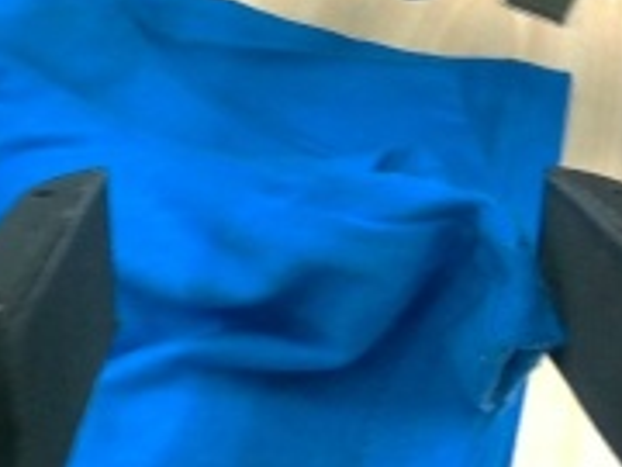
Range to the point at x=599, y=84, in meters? Close to 0.240 m.
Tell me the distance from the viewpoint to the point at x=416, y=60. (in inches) Close to 9.2 in.
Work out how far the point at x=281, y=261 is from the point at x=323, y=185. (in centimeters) Somewhere around 2.5 cm.
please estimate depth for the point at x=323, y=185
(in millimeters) Around 181 mm.
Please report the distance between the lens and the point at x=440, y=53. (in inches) 9.5 in, roughly.
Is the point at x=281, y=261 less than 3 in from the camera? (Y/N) N
